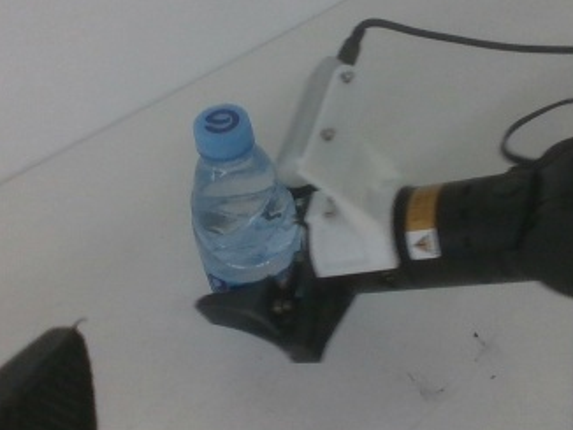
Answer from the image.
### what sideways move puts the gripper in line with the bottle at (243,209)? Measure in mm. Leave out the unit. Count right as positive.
-40

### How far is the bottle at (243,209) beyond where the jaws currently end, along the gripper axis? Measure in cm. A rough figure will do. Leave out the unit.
31

